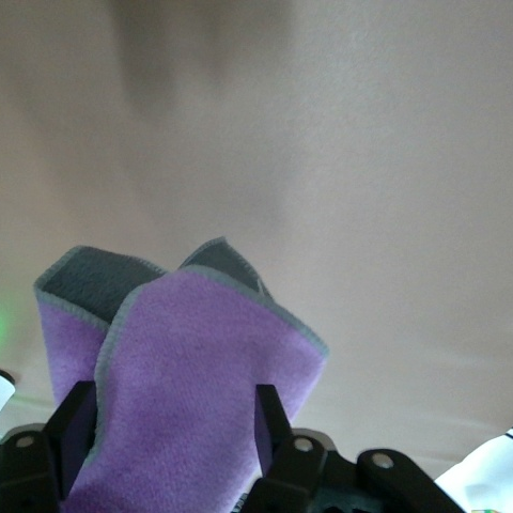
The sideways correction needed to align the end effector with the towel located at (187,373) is 0.2 in to the right.
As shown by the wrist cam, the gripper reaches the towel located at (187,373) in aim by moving up.
